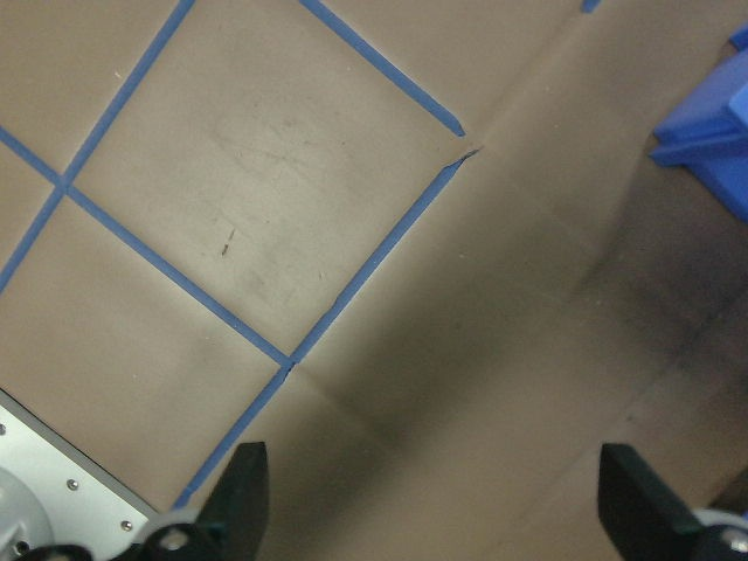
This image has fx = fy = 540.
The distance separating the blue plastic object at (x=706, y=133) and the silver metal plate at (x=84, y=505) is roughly 57.2cm.
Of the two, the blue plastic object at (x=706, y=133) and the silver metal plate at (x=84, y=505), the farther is the silver metal plate.
